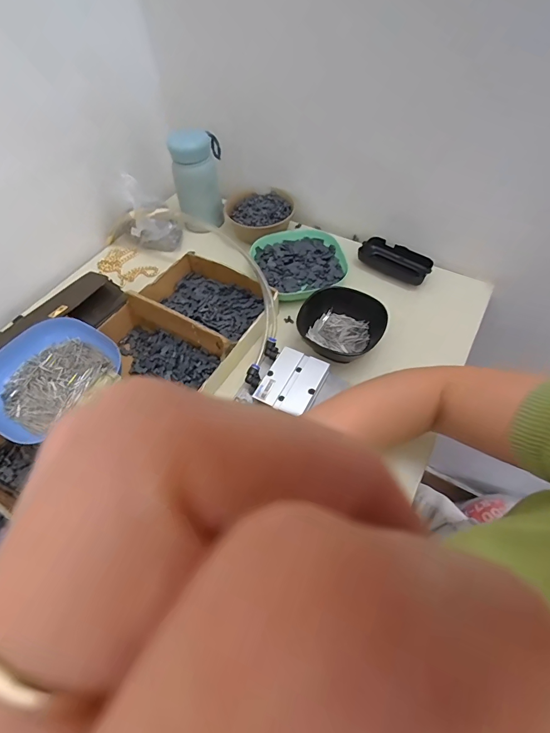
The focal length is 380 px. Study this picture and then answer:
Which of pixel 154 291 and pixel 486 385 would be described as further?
pixel 154 291

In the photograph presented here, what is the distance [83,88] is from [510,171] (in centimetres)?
56.9

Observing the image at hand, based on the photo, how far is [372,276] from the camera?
598mm

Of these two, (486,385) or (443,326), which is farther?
(443,326)

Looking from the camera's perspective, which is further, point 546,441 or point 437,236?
point 437,236

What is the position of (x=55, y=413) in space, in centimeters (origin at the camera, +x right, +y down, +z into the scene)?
(-24.2, 5.2, 42.3)

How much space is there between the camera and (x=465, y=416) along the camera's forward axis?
1.143 ft

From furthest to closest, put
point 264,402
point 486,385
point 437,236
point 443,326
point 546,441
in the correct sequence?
point 443,326 > point 437,236 > point 264,402 > point 486,385 > point 546,441

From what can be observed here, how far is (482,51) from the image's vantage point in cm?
21.4

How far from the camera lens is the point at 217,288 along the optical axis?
57.3 centimetres

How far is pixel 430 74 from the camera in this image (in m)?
0.254

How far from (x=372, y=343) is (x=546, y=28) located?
13.27 inches

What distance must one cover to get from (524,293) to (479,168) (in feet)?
0.792

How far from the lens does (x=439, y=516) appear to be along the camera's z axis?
0.550 metres

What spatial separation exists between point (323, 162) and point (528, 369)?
18.19 inches

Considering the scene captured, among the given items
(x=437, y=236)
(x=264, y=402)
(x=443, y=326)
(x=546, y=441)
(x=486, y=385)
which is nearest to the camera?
(x=546, y=441)

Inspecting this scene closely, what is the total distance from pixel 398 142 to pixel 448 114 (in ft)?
0.236

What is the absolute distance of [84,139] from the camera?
0.588 metres

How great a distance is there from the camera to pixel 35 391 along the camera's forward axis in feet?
1.409

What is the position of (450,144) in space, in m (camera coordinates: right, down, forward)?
(0.153, -0.193, 0.333)

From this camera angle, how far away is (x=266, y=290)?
0.497 meters

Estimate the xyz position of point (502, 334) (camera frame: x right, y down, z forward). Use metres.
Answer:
(0.359, -0.050, 0.604)

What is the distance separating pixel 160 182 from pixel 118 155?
0.072 m
